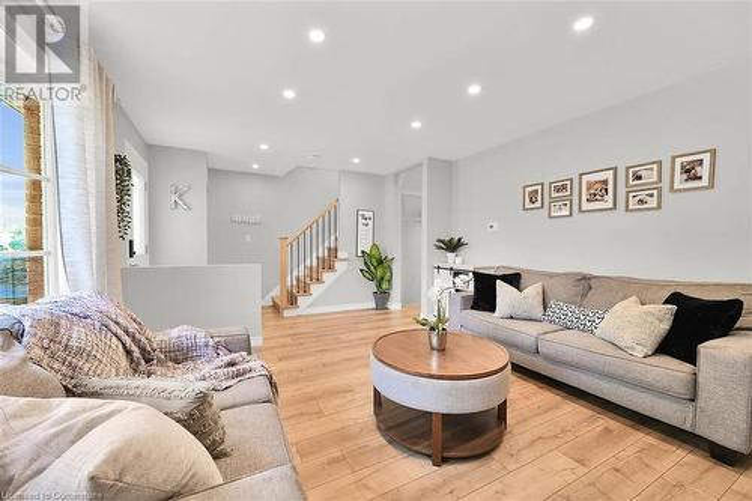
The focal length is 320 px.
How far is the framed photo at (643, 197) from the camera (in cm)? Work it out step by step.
Edge pixels: (625, 200), (661, 197)
True span ~ 31.7 cm
Apparent span = sqrt((661 - 625)**2 + (200 - 197)**2) = 36 px
Depth = focal length * true span / apparent span = 320 * 31.7 / 36 = 281.8 cm
